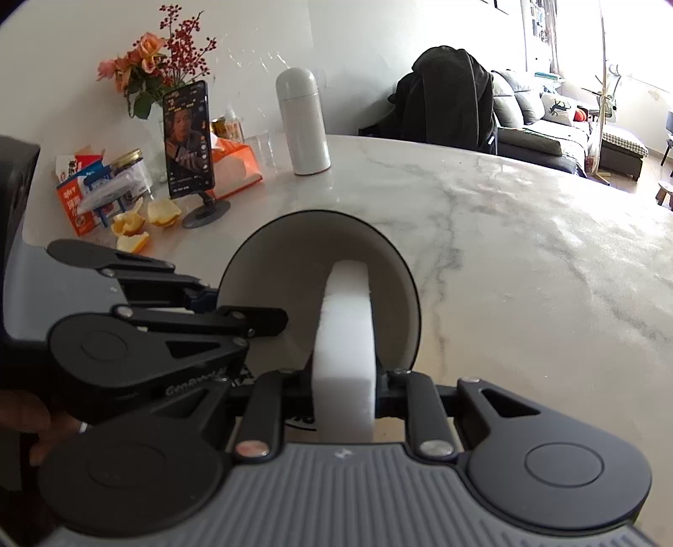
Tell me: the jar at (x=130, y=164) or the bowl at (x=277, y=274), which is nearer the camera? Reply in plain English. Comparing the jar at (x=130, y=164) with the bowl at (x=277, y=274), the nearer to the camera is the bowl.
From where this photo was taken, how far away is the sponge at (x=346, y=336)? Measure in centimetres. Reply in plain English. The estimated depth of the sponge at (x=346, y=336) from the camera is 9.2 centimetres.
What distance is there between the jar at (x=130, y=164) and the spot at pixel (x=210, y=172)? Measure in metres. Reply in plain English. The real-world distance between the jar at (x=130, y=164) and the spot at pixel (x=210, y=172) is approximately 0.361 metres.
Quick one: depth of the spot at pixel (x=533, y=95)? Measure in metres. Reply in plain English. The distance from the camera to the spot at pixel (x=533, y=95) is 2.027 metres.
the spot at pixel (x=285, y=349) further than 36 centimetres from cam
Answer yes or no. no
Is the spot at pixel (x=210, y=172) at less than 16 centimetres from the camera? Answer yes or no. no
